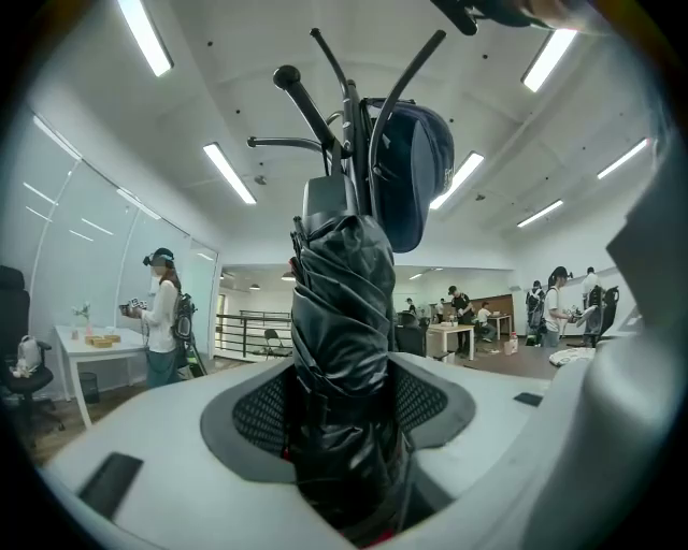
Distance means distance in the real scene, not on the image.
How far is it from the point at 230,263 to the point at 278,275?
120.9 centimetres

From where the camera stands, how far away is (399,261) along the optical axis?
3.609 m

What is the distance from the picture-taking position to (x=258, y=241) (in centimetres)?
348.9

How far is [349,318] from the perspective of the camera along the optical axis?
0.083 meters

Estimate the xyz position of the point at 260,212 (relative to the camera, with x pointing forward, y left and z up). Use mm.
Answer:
(3317, 1901, 1444)

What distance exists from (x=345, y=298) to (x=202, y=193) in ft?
12.307

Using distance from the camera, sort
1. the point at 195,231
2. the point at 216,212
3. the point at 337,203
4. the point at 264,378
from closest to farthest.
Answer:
1. the point at 264,378
2. the point at 337,203
3. the point at 195,231
4. the point at 216,212

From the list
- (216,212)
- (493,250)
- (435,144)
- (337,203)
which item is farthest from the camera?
(493,250)

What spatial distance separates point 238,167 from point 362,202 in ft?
11.622

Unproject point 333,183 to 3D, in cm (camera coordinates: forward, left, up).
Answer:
(11.1, 0.8, 6.9)

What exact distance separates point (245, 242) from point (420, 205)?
4121 millimetres

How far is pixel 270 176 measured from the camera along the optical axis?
2.798m

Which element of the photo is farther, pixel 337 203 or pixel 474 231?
pixel 474 231

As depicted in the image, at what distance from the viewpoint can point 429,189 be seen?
5.77 inches

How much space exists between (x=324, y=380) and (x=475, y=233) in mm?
5569

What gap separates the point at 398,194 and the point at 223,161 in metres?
2.492

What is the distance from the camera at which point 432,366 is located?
7.3 centimetres

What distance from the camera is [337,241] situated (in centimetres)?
8.9

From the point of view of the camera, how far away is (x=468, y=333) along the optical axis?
2.983 m

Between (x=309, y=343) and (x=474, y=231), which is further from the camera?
(x=474, y=231)

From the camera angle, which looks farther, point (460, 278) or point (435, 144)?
point (460, 278)

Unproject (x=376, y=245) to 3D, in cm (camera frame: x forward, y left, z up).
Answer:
(9.3, -1.9, 1.8)

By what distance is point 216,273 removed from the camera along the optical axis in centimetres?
308.9
